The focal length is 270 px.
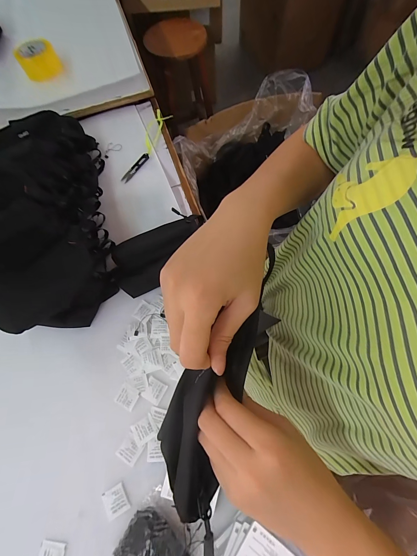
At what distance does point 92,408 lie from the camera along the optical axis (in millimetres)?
507

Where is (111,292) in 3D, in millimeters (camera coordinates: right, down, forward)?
(-211, 32, 580)

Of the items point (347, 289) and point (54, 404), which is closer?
point (347, 289)

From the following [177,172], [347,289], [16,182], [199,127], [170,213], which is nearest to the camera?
[347,289]

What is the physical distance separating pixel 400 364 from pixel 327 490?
0.103 meters

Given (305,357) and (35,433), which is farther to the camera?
(35,433)

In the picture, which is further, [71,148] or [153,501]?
[71,148]

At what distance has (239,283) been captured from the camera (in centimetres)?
18.5

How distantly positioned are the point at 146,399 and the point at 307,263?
40.6 centimetres

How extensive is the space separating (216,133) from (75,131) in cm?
59.5

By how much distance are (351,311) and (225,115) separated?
3.515 ft

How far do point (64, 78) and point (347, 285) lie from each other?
3.318ft

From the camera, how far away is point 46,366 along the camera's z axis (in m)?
0.540

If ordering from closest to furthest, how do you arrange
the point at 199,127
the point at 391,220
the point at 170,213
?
the point at 391,220 < the point at 170,213 < the point at 199,127

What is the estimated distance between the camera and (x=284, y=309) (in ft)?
1.019

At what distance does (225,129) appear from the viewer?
1.090 metres

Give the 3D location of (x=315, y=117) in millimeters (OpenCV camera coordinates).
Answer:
(115, -171, 285)

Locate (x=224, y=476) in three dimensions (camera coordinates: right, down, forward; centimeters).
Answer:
(1.1, 13.5, 18.1)

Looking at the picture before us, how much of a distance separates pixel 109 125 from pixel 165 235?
420 mm

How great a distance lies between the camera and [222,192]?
1124 mm

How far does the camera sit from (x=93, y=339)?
549 millimetres

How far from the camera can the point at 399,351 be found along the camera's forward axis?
168 mm

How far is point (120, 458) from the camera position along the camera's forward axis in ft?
1.549
